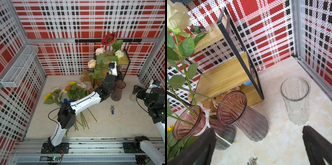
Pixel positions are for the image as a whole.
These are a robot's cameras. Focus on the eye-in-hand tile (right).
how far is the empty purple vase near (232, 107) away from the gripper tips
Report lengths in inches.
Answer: 8.8 inches
